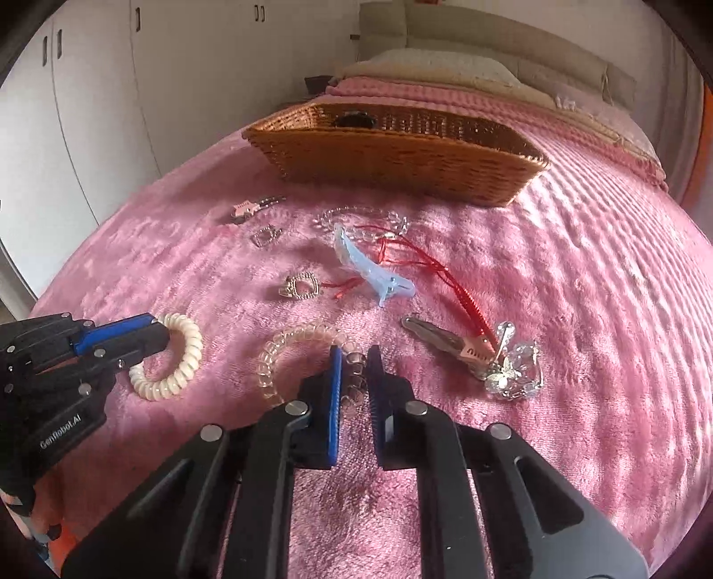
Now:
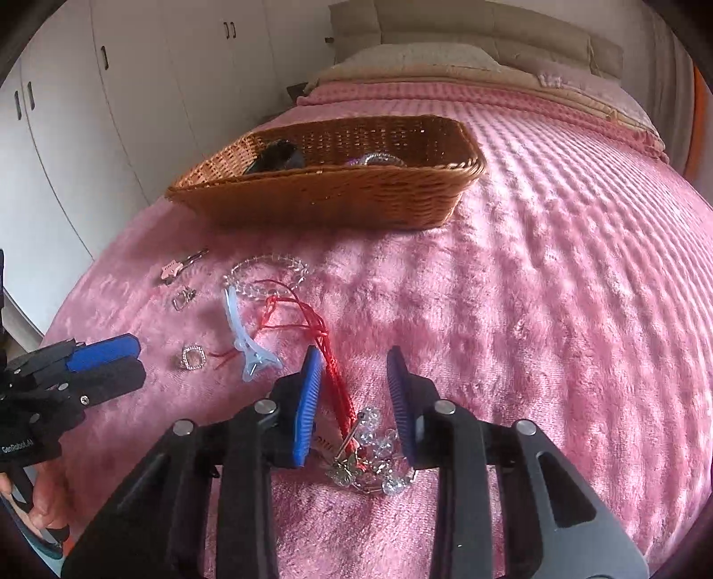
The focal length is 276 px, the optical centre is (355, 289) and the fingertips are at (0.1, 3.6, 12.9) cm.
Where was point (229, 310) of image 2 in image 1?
[341, 244]
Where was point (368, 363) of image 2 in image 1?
[483, 296]
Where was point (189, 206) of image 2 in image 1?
[266, 151]
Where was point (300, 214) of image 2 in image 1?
[388, 176]
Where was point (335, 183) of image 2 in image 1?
[434, 151]
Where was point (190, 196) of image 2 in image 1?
[275, 138]
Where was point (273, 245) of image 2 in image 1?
[361, 200]
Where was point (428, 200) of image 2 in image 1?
[507, 181]
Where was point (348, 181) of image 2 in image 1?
[448, 151]
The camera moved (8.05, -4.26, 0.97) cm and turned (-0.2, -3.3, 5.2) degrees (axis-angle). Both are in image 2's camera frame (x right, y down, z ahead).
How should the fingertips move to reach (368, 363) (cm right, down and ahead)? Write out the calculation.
In image 1: (483, 296)
Lens distortion: too large to triangulate
Estimated depth ≈ 14.0 cm
Right of the camera = (x - centre x) · depth / focal length = (368 - 355) · 14.0 / 276 = 0.7 cm
Down from the camera = (y - centre y) · depth / focal length = (363 - 289) · 14.0 / 276 = 3.8 cm
Offset = (right, down, depth) - fingertips = (0.7, 3.8, 14.0) - (0.1, 3.6, 12.9) = (0.6, 0.2, 1.1) cm
Is that point where the fingertips would close? maybe
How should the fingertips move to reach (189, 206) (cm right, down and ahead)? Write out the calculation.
In image 1: (266, 151)
Lens distortion: too large to triangulate
Estimated depth ≈ 21.6 cm
Right of the camera ≈ -15.6 cm
Down from the camera ≈ -7.8 cm
Offset = (right, down, depth) - fingertips = (-15.6, -7.8, 21.6) - (0.1, 3.6, 12.9) = (-15.7, -11.4, 8.7) cm
Is that point where the fingertips would close? no
